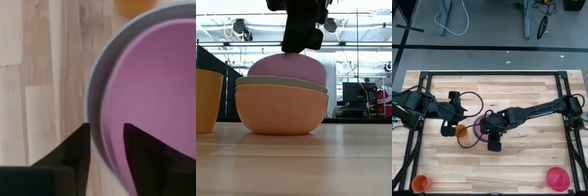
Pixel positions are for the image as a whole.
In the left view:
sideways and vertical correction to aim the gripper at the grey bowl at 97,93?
0.5 cm left, 0.9 cm up
